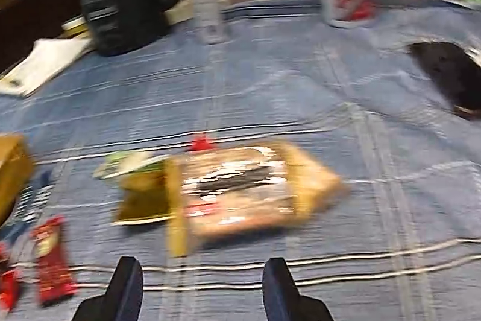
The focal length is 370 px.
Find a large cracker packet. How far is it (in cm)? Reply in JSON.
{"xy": [258, 186], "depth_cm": 25.7}
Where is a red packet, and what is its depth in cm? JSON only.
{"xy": [53, 273], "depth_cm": 26.4}
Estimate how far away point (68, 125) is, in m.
0.445
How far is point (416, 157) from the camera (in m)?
0.269
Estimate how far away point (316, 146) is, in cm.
31.1
